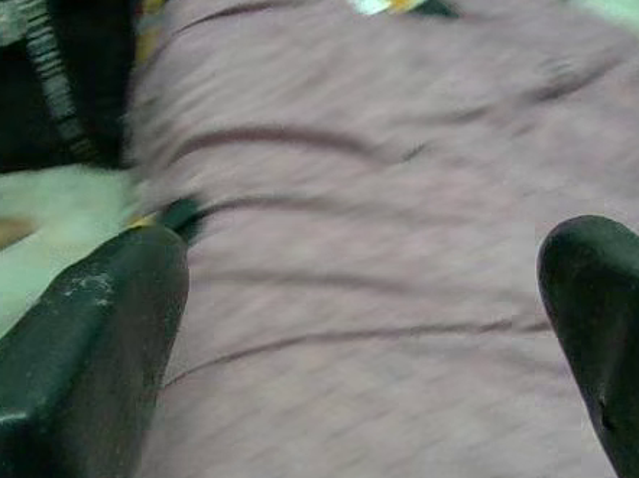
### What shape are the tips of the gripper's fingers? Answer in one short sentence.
The fingertips are rounded.

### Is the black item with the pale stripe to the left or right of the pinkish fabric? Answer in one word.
Left

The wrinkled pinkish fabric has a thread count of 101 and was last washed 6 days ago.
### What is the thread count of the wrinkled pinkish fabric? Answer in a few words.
A thread count of 101

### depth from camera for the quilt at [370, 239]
33.8cm

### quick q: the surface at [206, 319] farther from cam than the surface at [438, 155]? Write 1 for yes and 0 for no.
0

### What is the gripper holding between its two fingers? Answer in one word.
Nothing

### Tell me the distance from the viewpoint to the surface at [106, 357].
6.7cm

